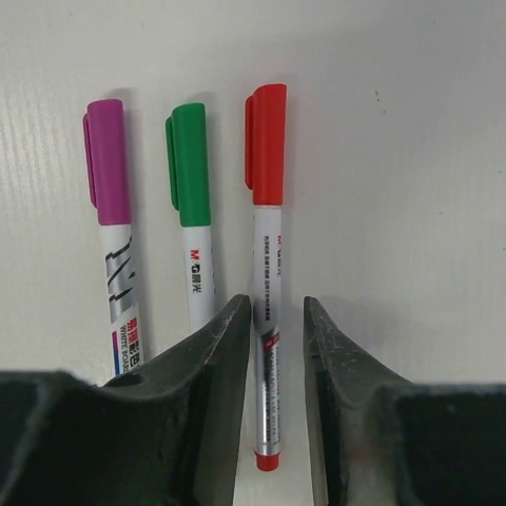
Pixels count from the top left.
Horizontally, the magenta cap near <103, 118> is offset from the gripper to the left.
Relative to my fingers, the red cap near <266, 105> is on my left.
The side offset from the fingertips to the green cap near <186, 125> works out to 38 mm to the left.
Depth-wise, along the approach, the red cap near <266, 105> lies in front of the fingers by 48 mm.
